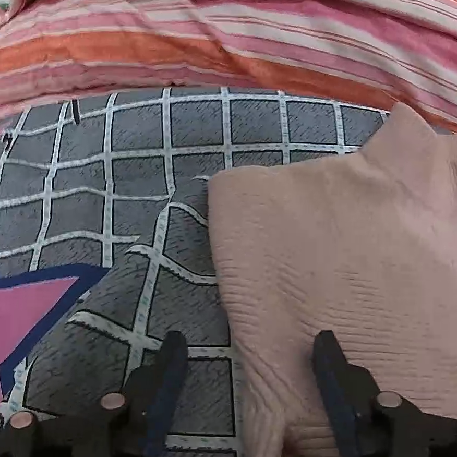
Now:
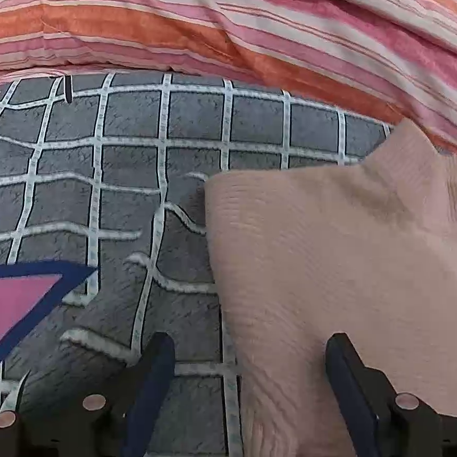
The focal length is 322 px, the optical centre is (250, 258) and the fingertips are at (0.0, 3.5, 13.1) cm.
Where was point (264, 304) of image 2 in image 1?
[259, 295]
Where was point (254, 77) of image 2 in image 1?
[251, 82]
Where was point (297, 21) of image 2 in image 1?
[285, 22]
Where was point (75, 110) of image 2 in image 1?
[83, 130]
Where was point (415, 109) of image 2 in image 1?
[411, 93]
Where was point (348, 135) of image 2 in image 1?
[345, 126]
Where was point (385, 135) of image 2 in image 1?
[382, 122]
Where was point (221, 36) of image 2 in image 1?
[215, 46]
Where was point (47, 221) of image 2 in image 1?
[64, 231]
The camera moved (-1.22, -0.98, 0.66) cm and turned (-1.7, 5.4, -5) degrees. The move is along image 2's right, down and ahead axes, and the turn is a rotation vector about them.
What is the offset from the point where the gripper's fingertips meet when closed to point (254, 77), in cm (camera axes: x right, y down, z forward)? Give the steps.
Match in image 1: (251, 82)
Lens distortion: too large to triangulate
Depth by eye ≈ 24.8 cm
Right of the camera ≈ 0.4 cm
Down from the camera ≈ -15.7 cm
Offset = (right, down, depth) - fingertips = (0.4, -15.7, 24.8) - (0.0, 3.5, 13.1) = (0.4, -19.2, 11.7) cm
Between the fingers? no
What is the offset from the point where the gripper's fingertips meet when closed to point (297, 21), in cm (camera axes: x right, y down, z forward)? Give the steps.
Match in image 1: (285, 22)
Lens distortion: too large to triangulate
Depth by eye ≈ 21.7 cm
Right of the camera ≈ 4.0 cm
Down from the camera ≈ -20.2 cm
Offset = (right, down, depth) - fingertips = (4.0, -20.2, 21.7) - (0.0, 3.5, 13.1) = (4.0, -23.7, 8.6) cm
Between the fingers? no
